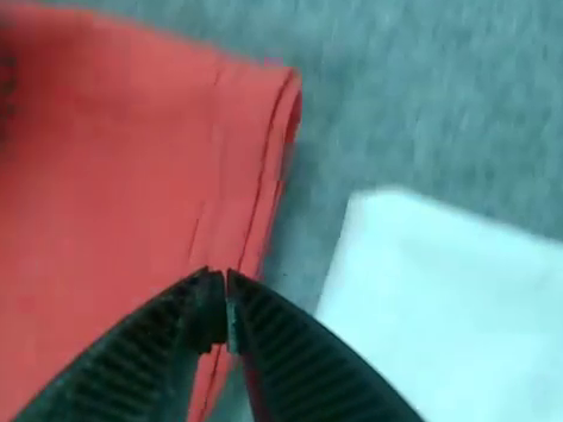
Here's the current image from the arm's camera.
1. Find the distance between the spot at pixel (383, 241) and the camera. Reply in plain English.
The spot at pixel (383, 241) appears at a camera distance of 19.0 cm.
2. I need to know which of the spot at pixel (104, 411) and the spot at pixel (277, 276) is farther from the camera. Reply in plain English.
Looking at the spot at pixel (104, 411) and the spot at pixel (277, 276), the one further back is the spot at pixel (277, 276).
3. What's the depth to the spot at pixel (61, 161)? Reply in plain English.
The camera sees the spot at pixel (61, 161) at a depth of 17.7 cm.
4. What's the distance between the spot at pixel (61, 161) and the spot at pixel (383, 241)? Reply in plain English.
From the spot at pixel (61, 161) to the spot at pixel (383, 241) it is 11.3 cm.
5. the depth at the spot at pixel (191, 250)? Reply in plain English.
The camera depth at the spot at pixel (191, 250) is 18.1 cm.
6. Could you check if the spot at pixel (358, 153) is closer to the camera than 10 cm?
no
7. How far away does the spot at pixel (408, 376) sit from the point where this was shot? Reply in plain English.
The spot at pixel (408, 376) sits 20.2 cm from the camera.
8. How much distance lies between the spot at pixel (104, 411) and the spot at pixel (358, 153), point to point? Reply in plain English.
The spot at pixel (104, 411) and the spot at pixel (358, 153) are 13.6 cm apart.
